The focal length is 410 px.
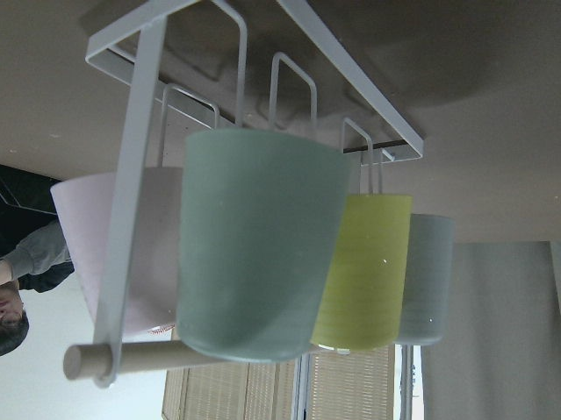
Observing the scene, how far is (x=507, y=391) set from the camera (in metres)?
1.19

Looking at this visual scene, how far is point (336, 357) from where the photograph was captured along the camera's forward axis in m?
1.43

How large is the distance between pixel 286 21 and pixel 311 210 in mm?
113

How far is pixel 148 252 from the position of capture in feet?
0.68

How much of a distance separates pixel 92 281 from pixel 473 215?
52.0 centimetres

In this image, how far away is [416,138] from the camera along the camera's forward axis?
0.33 meters

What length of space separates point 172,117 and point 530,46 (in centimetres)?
25.3

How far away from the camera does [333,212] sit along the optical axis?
0.16 metres

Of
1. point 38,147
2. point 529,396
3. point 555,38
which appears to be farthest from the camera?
point 529,396

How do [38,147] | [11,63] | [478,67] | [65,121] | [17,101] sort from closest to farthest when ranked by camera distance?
1. [478,67]
2. [11,63]
3. [17,101]
4. [65,121]
5. [38,147]

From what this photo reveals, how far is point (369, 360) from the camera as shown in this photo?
1381mm

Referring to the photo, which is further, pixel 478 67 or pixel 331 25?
pixel 478 67

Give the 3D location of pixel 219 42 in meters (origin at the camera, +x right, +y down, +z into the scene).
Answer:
(-0.035, -0.096, 0.234)

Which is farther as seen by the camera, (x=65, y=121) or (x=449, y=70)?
(x=65, y=121)

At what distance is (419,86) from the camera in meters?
0.26

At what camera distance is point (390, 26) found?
0.21 m

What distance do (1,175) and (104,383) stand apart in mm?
479

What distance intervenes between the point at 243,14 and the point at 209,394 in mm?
1964

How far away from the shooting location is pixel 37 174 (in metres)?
0.56

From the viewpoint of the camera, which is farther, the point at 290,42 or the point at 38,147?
the point at 38,147

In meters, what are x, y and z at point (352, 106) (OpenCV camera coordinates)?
(0.052, -0.074, 0.294)

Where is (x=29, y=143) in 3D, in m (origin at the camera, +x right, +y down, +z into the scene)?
(-0.267, -0.071, 0.433)

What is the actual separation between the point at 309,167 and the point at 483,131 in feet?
0.73
